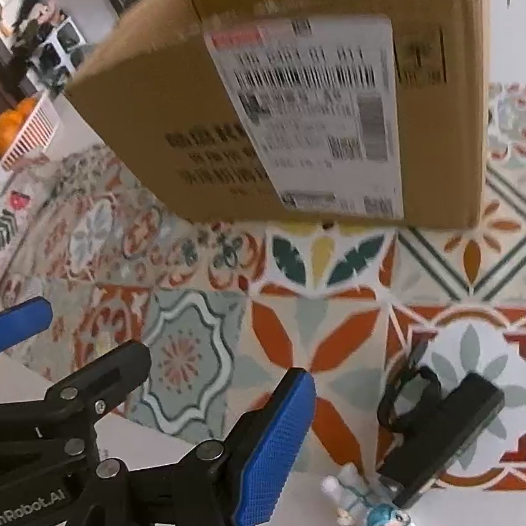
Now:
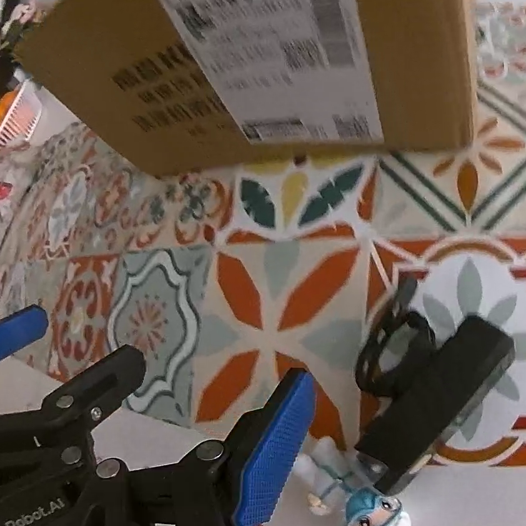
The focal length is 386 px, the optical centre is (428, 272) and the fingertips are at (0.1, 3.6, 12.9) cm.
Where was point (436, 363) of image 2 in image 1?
[443, 408]
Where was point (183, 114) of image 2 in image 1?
[228, 177]
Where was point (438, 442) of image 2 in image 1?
[442, 469]
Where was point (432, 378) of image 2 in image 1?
[439, 419]
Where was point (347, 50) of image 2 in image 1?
[383, 150]
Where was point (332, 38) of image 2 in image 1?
[372, 140]
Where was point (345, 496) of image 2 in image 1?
[366, 510]
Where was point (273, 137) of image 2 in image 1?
[308, 206]
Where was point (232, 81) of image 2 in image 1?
[279, 158]
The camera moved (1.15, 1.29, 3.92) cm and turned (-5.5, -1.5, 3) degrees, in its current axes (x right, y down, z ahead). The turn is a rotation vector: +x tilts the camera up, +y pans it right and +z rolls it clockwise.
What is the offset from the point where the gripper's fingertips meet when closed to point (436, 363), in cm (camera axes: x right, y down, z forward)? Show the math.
Match in image 1: (443, 408)
Lens distortion: small
Corrected for the turn = (443, 408) rotated by (5.5, 1.5, -3) degrees = (459, 367)
Parallax in x = 459 - 436 = 23 px
Pixels from centre = 459 - 428 = 31 px
Depth = (focal length * move right - pixels from centre * move ahead) / parallax = (386 * 1.15 - 31 * 3.92) / 23 = (443.9 - 121.52) / 23 = 322.38 / 23 = 14.0 cm
Right of the camera = (x - centre x) * depth / focal length = (436 - 428) * 14.0 / 386 = 0.3 cm
Down from the camera = (y - centre y) * depth / focal length = (363 - 272) * 14.0 / 386 = 3.3 cm
From the fingertips = (right, down, depth) - fingertips = (0.3, 3.3, 14.0) - (0.1, 3.6, 12.9) = (0.2, -0.3, 1.1) cm
Between the fingers? maybe
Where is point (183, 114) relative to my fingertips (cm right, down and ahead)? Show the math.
Match in image 1: (228, 177)
Lens distortion: too large to triangulate
Depth by eye: about 15.9 cm
Right of the camera: about -12.8 cm
Down from the camera: about -8.2 cm
From the fingertips = (right, down, depth) - fingertips = (-12.8, -8.2, 15.9) - (0.1, 3.6, 12.9) = (-12.9, -11.8, 3.0) cm
Between the fingers? no
